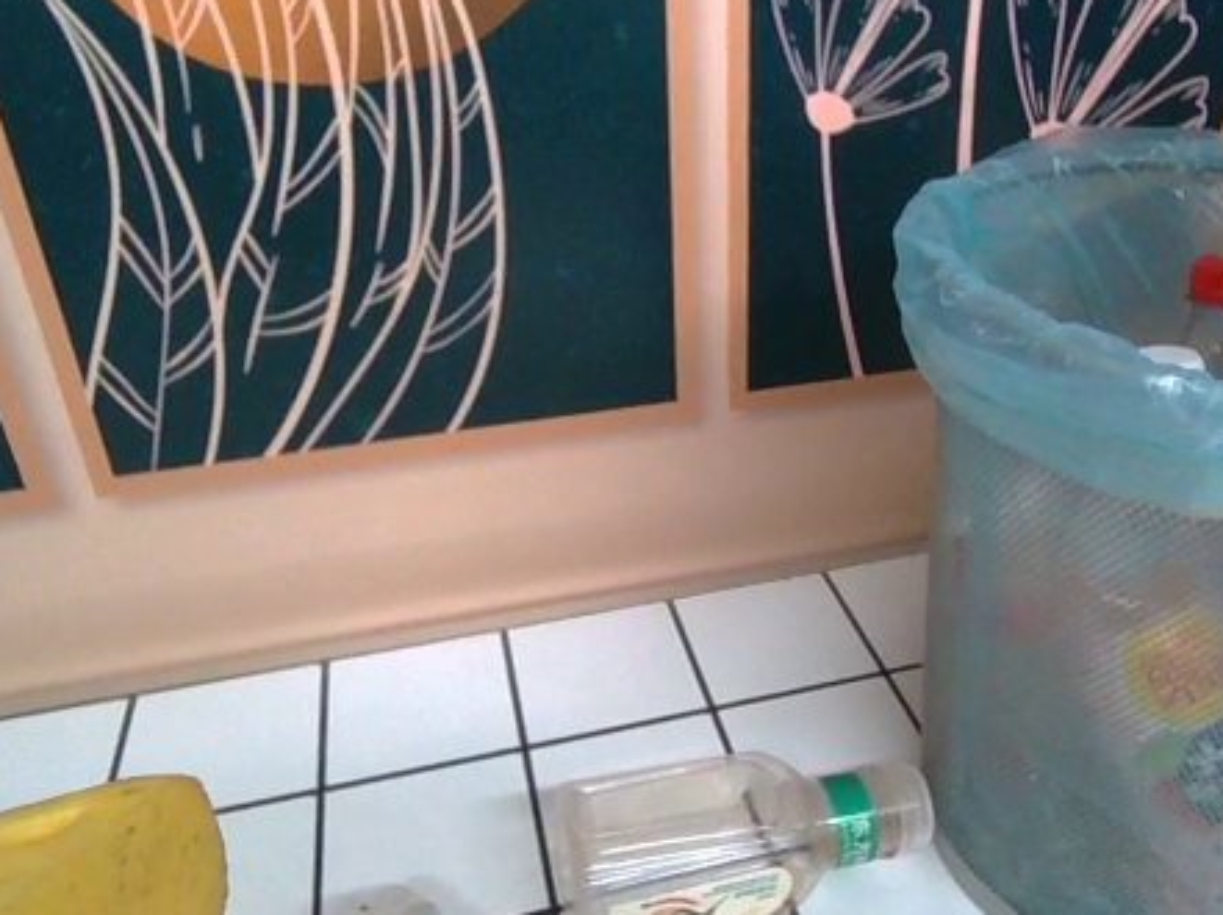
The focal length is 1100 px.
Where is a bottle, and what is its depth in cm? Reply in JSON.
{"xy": [705, 844], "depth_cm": 45.6}
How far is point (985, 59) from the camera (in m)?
0.611
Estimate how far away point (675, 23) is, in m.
0.553
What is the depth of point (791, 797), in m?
0.472
